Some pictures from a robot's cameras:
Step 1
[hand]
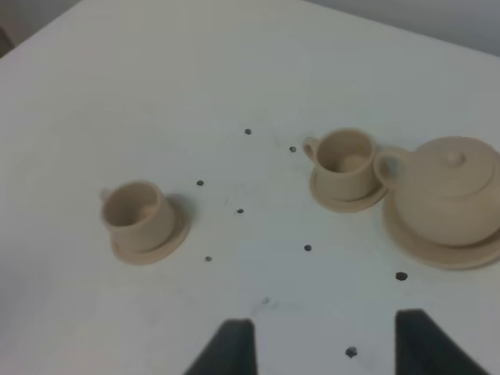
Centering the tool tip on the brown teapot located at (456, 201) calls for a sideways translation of 12 centimeters right.
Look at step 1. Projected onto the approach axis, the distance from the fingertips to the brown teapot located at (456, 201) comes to 27 centimeters.
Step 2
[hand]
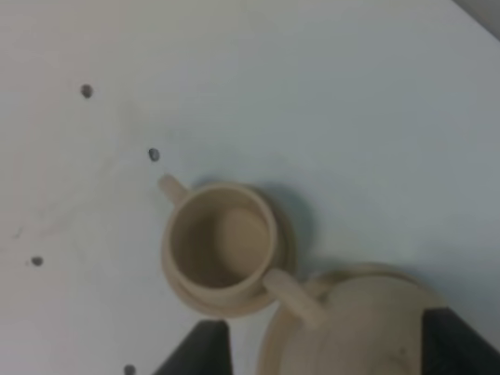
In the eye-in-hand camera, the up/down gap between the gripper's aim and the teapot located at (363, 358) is 7 centimeters down.
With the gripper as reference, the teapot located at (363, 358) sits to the right.
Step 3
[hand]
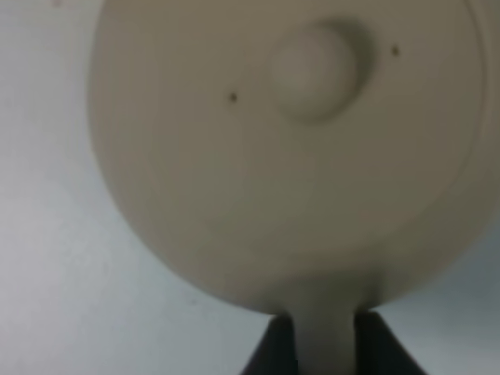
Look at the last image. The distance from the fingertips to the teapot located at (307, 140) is 5 centimeters.
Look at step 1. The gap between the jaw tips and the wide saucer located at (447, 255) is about 33 centimeters.
